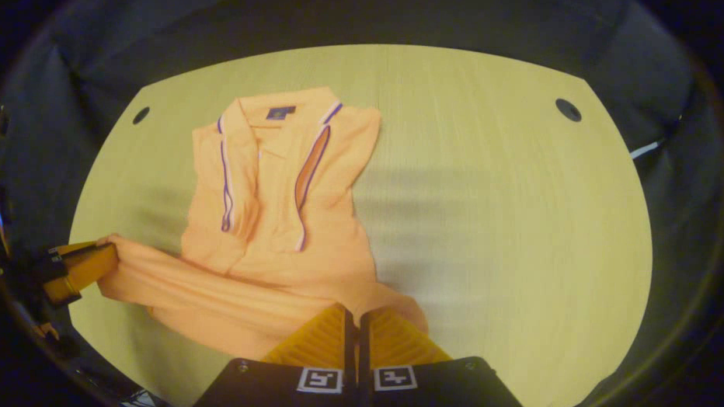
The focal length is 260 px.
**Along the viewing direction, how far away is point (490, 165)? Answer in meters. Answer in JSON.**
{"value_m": 0.272}

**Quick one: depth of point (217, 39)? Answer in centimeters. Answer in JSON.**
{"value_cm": 35.9}

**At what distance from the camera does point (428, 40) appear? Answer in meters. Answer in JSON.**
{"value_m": 0.367}

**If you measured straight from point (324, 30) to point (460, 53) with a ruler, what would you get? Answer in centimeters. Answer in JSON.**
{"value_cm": 26.4}

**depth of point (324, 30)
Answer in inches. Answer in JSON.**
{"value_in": 14.3}

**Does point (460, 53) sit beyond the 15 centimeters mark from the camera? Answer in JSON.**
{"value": true}

